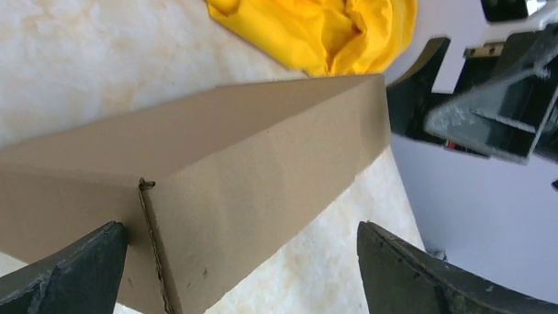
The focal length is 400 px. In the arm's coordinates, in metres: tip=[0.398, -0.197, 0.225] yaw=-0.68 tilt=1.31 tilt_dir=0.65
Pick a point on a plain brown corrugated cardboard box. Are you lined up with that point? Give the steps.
Plain brown corrugated cardboard box: pixel (214, 169)
Spot straight below the gripper: (211, 239)
Error right in the picture ≈ -0.006 m
Error up in the picture ≈ 0.027 m
Picture right, in the arm's axes = (cos(yaw), sin(yaw)) = (cos(-0.68), sin(-0.68)) = (0.778, -0.629)
Picture up, in the arm's axes = (-sin(yaw), cos(yaw)) = (0.629, 0.778)
Move = error right · picture right + error up · picture up = -0.006 · (0.778, -0.629) + 0.027 · (0.629, 0.778) = (0.012, 0.025) m
Goal = tip + move = (0.398, -0.197) + (0.012, 0.025) = (0.410, -0.172) m
Distance to move = √(0.012² + 0.025²) = 0.028 m
Lined up (within 0.02 m)? 0.028 ≥ 0.02, so no
